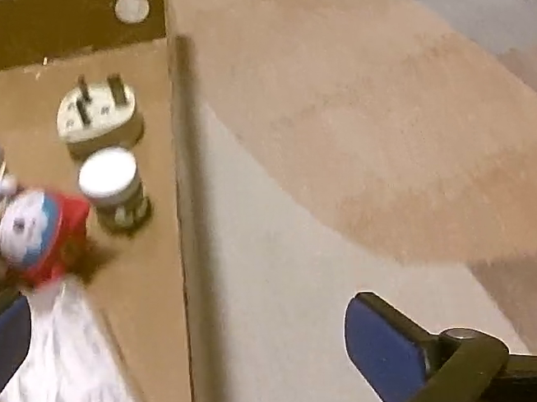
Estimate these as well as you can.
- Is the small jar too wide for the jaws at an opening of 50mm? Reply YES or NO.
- NO
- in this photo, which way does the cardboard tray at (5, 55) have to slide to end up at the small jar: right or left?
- right
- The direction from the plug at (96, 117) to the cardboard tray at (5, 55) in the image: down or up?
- up
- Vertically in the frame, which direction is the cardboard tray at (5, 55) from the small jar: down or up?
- up
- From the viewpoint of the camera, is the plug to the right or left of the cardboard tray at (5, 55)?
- right
